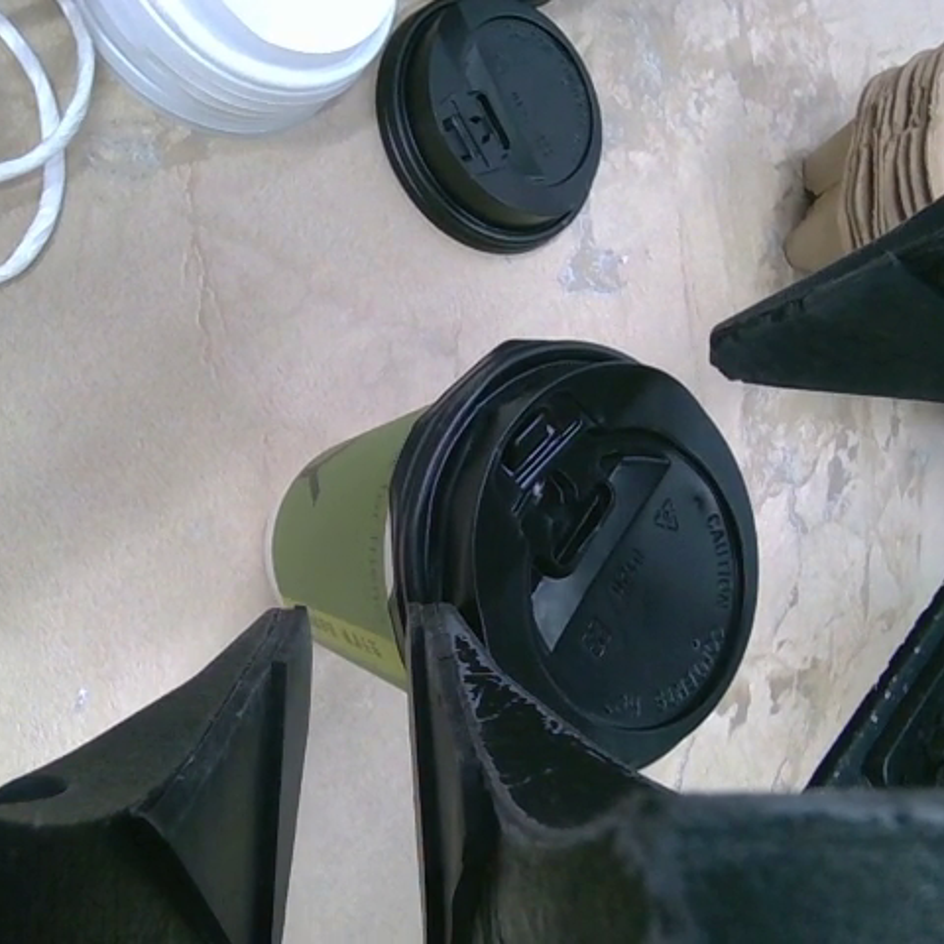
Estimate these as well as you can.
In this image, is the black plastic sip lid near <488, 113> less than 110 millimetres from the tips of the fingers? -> No
